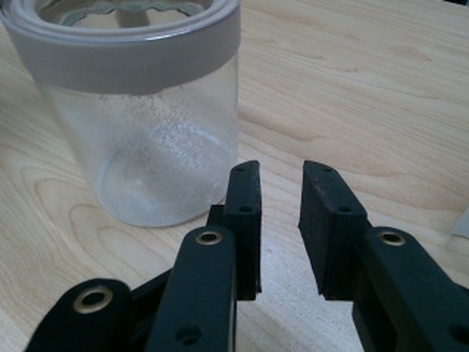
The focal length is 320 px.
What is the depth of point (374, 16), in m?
0.348
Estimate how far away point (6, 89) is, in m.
0.227
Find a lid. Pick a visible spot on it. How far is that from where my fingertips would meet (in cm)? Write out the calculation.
Where the fingertips would meet: pixel (279, 195), depth ≈ 11.2 cm
Lid: pixel (135, 47), depth ≈ 8.8 cm
Forward = object depth - fingertip depth = 8.8 - 11.2 = -2.4 cm
Right of the fingertips ≈ -4.2 cm
Down from the fingertips ≈ -4.2 cm
Total distance = √(forward² + right² + down²) = √((-2.4)² + (-4.2)² + (-4.2)²) = 6.4 cm
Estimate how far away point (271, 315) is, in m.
0.129
